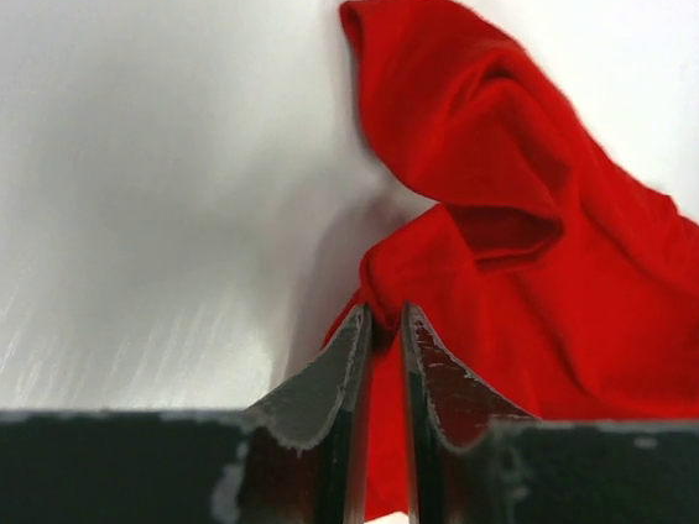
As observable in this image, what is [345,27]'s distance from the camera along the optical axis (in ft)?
0.543

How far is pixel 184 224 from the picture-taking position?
14.9 centimetres

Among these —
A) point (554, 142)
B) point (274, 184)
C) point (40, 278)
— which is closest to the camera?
point (40, 278)

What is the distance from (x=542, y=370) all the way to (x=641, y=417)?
8.7 centimetres

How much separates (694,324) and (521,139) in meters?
0.238

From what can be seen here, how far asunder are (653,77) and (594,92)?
0.060m

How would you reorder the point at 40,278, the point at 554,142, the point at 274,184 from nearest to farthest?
the point at 40,278 → the point at 274,184 → the point at 554,142

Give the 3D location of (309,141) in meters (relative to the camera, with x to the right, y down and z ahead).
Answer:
(-0.012, -0.037, 0.166)

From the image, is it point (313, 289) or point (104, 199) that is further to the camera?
point (313, 289)

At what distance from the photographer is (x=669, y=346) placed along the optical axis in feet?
1.046

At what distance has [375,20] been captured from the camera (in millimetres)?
163

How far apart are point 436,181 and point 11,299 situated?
11.9 centimetres

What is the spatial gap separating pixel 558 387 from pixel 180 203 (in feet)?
0.664

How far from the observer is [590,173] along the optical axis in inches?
8.84

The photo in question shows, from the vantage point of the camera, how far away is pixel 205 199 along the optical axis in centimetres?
15.1

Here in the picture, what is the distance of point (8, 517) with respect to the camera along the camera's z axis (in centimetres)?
3.2

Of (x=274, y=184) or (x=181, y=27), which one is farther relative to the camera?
(x=274, y=184)

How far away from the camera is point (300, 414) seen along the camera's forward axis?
0.253 ft

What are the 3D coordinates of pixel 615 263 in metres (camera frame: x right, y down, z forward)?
(0.141, 0.001, 0.272)

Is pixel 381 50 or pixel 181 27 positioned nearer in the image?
pixel 181 27

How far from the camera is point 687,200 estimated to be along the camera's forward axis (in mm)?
324

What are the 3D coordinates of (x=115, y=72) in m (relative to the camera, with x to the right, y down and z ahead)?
(-0.056, -0.046, 0.133)

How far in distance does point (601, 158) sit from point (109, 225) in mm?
209
